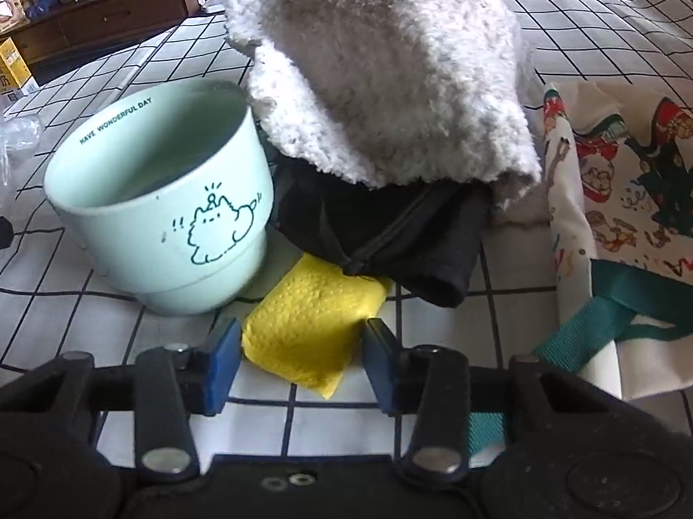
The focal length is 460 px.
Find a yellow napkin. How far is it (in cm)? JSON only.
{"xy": [301, 333], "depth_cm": 15.7}
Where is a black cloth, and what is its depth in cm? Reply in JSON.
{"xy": [417, 236], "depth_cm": 16.4}
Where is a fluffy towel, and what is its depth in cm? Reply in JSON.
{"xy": [387, 56], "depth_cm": 17.0}
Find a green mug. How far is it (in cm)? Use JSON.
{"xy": [158, 217], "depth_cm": 13.6}
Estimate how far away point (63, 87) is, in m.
0.426
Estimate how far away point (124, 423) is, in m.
0.152
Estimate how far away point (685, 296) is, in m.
0.119
